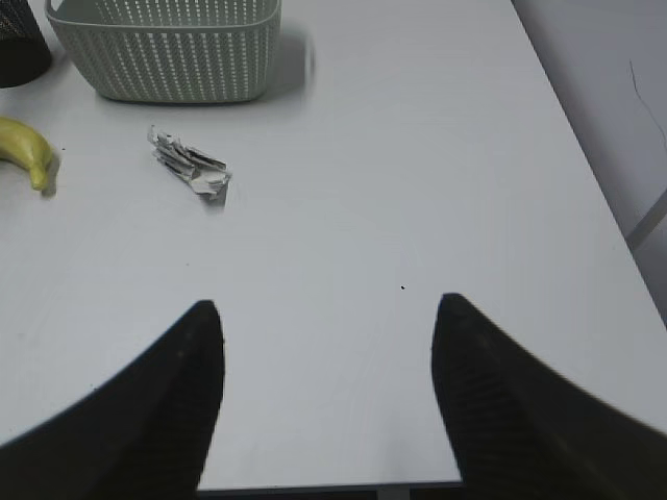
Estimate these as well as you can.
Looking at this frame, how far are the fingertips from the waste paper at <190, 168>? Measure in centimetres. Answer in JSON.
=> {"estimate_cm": 34.9}
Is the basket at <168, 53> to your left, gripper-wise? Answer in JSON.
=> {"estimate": true}
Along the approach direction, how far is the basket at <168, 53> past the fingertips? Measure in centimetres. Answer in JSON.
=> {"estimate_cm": 37.2}
